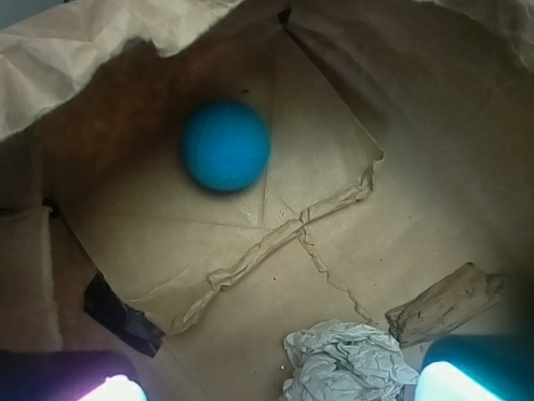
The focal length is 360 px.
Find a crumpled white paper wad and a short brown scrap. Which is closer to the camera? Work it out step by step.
Crumpled white paper wad: at (342, 372), depth ≈ 15.8 cm
Short brown scrap: at (443, 303), depth ≈ 18.3 cm
Comparison: 15.8 < 18.3
Answer: crumpled white paper wad
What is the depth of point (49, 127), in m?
0.148
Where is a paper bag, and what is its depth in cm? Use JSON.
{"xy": [474, 177], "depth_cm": 17.1}
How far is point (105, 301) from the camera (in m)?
0.180
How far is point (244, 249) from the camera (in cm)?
18.5
